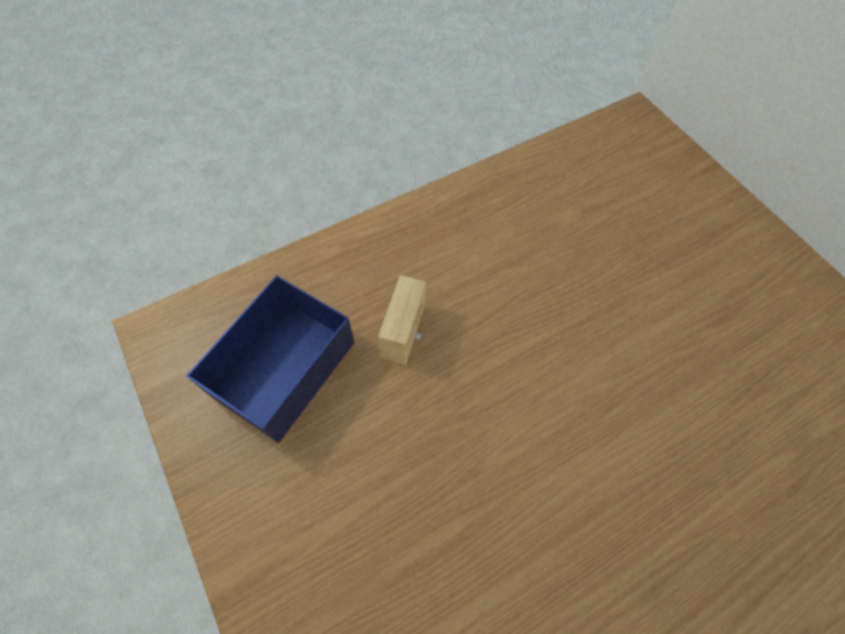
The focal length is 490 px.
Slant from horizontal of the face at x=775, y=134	90 degrees
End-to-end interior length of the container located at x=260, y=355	13.9 centimetres
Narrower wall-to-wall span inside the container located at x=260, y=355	9.6 centimetres
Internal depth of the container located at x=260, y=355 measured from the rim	6.6 centimetres
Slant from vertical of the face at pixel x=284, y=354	90 degrees
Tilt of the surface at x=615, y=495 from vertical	90 degrees
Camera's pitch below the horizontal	63 degrees
